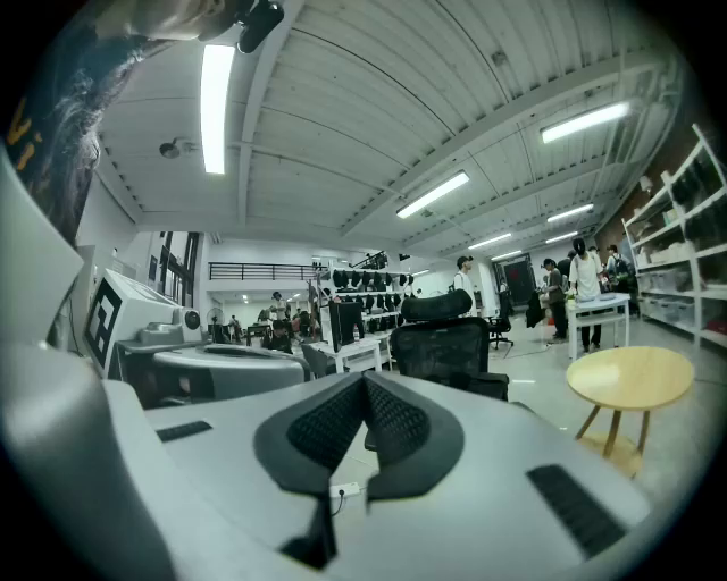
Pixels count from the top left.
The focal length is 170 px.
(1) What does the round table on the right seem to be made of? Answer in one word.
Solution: Wood
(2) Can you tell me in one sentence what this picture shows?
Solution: A fisheye view past a gripper's dark jaws shows a bright, busy workshop-like room with people, tables, office chairs and shelves under a white ceiling with long lights.
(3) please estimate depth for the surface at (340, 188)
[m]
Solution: 2.22 m
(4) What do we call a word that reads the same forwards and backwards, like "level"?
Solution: A word that reads the same in both directions is called a palindrome.
